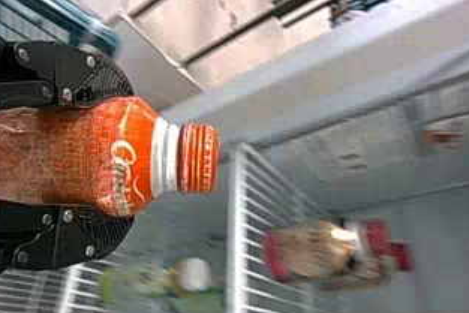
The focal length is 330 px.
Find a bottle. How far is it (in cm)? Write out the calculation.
Pixel: (102, 156)
Edge pixels: (91, 108), (91, 204)
Size in the image = 204 - 108 = 96 px
Actual size ≈ 4.4 cm
Depth = focal length × actual size / size in the image = 330 × 4.4 / 96 = 15.1 cm
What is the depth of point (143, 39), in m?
1.205
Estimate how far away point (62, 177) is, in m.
0.149
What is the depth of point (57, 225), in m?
0.128
